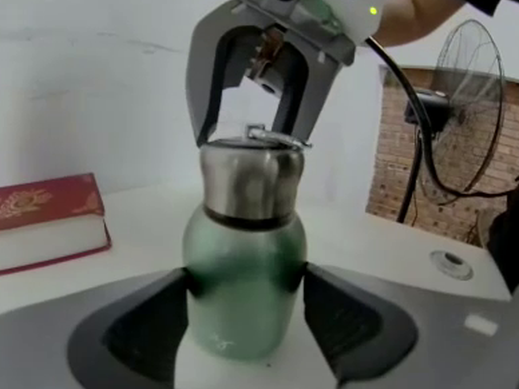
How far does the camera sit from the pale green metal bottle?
3.0 inches
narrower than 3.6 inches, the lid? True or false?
True
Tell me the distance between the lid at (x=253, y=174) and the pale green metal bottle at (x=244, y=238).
1.0 inches
